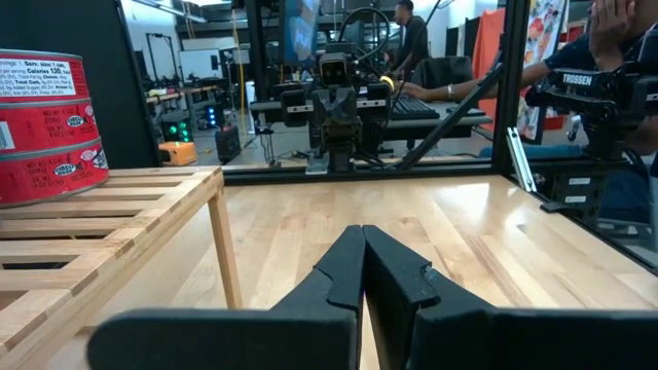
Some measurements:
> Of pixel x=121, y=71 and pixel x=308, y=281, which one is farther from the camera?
pixel x=121, y=71
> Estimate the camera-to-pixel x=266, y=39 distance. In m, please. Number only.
1.118
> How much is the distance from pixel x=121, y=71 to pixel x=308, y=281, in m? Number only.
1.974
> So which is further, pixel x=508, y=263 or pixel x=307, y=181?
pixel x=307, y=181
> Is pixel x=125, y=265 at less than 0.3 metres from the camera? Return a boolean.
true
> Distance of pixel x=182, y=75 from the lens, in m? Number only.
4.861
